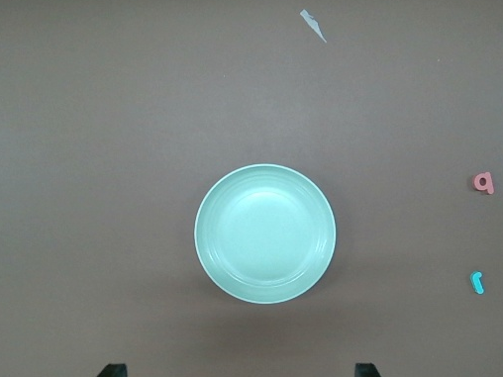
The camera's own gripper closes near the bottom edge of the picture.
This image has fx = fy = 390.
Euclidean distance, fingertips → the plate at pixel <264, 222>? 39.5 centimetres away.
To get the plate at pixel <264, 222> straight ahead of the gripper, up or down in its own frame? It's up.
